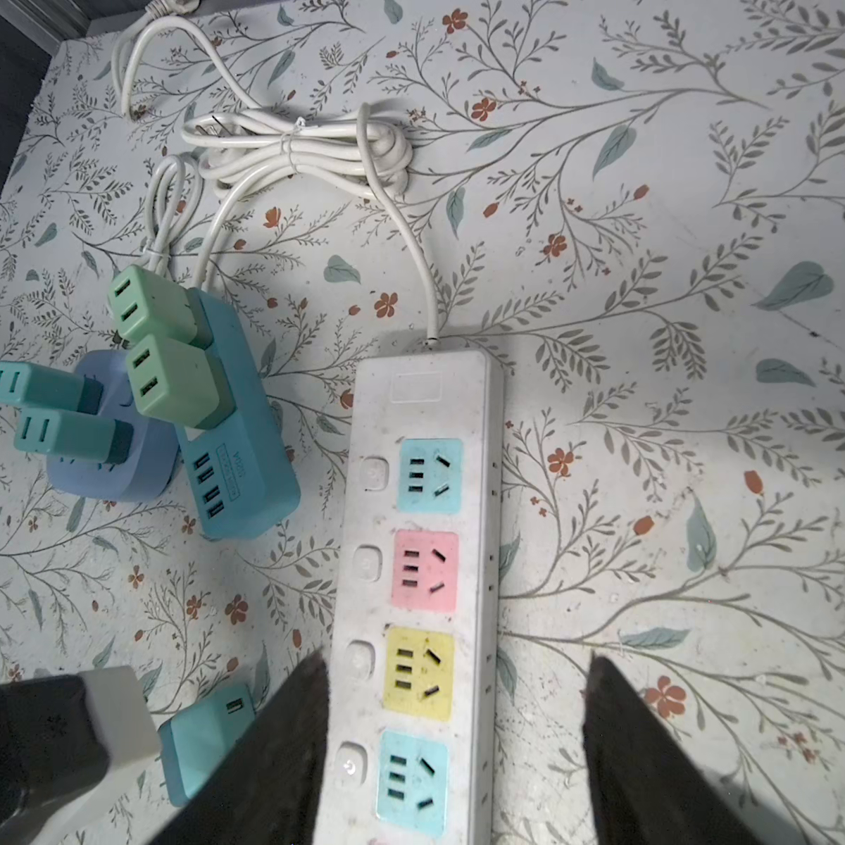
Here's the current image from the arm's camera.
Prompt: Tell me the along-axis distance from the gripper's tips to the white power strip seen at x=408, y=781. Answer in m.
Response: 0.056

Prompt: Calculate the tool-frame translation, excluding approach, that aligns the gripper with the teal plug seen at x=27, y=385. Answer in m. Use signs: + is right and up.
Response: [-0.261, -0.031]

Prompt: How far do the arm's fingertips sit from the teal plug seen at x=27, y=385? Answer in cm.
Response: 33.5

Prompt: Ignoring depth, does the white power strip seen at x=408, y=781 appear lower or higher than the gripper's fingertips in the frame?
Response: lower

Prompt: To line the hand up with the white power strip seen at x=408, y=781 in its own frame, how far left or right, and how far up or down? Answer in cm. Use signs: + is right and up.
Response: [-1.9, -14.2]

